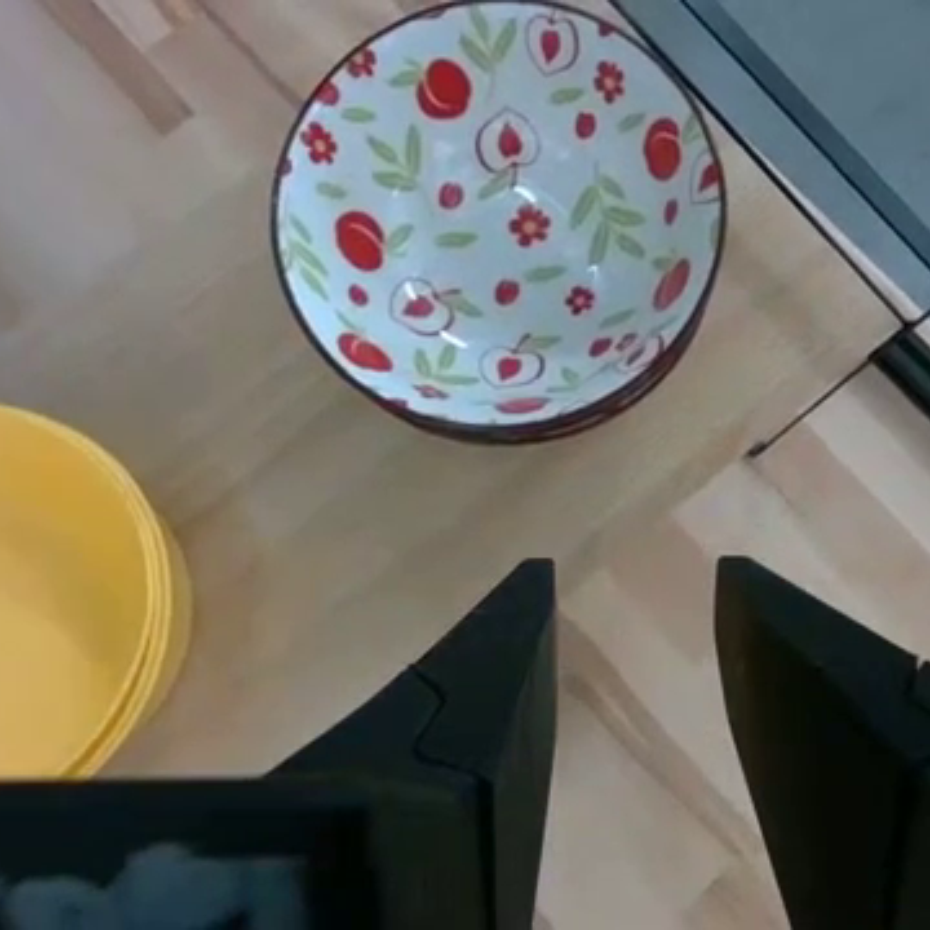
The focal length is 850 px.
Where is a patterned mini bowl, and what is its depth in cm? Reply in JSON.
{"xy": [502, 202], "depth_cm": 26.7}
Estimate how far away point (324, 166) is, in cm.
23.1
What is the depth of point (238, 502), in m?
0.285
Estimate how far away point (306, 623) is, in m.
0.278
